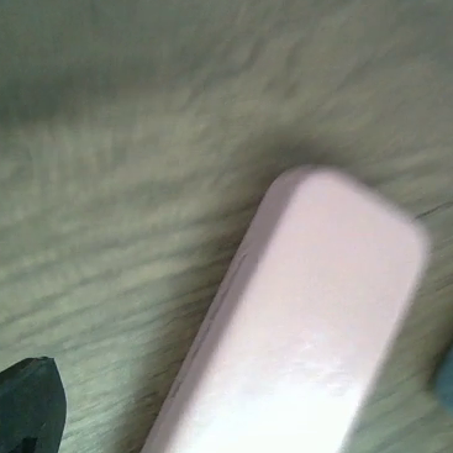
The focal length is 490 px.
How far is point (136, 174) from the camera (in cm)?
18.8
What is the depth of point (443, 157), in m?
0.246
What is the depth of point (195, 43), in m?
0.196
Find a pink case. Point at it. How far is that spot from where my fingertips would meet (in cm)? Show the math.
Where the fingertips would meet: pixel (285, 384), depth ≈ 9.5 cm
Pink case: pixel (282, 367), depth ≈ 18.0 cm
Ahead = object depth - fingertip depth = 18.0 - 9.5 = 8.5 cm
Right of the fingertips ≈ -0.1 cm
Down from the fingertips ≈ 2.5 cm
Straight-line distance = sqrt(ahead^2 + right^2 + down^2) = sqrt(8.5^2 + (-0.1)^2 + 2.5^2) = 8.9 cm
